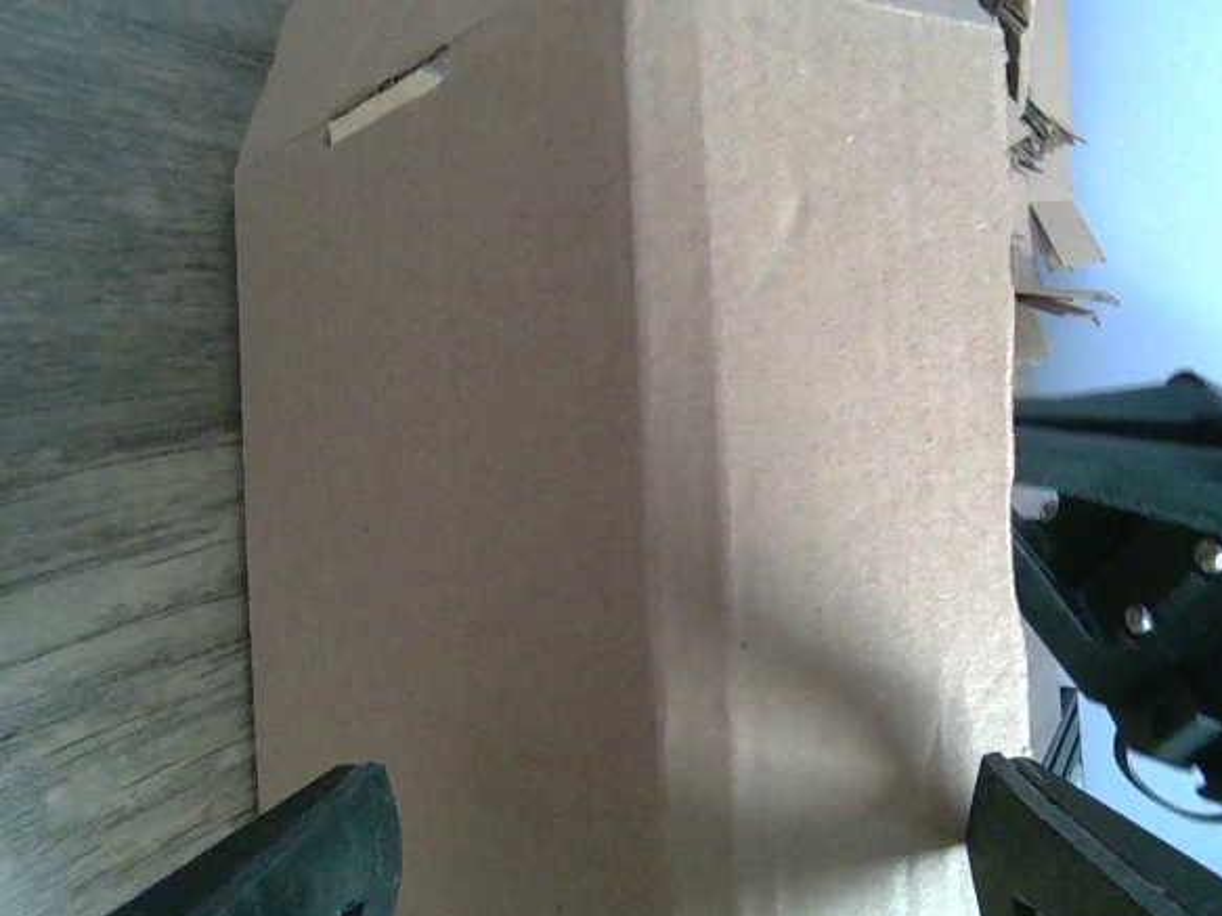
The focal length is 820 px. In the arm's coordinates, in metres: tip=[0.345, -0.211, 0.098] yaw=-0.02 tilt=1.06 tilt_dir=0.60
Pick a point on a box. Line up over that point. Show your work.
Box: pixel (625, 288)
Going straight down, the gripper lands at: (684, 809)
Offset right in the picture ≈ -0.022 m
Offset up in the picture ≈ 0.054 m
Picture right, in the arm's axes = (cos(yaw), sin(yaw)) = (cos(-0.02), sin(-0.02)) = (1.000, -0.020)
Picture up, in the arm's axes = (-sin(yaw), cos(yaw)) = (0.020, 1.000)
Move = offset right × picture right + offset up × picture up = -0.022 × (1.000, -0.020) + 0.054 × (0.020, 1.000) = (-0.021, 0.054) m
Target = tip + move = (0.345, -0.211) + (-0.021, 0.054) = (0.324, -0.157) m
Length of the move = √((-0.021)² + 0.054²) = 0.058 m
Already lined up (within 0.02 m)? 0.058 ≥ 0.02, so no
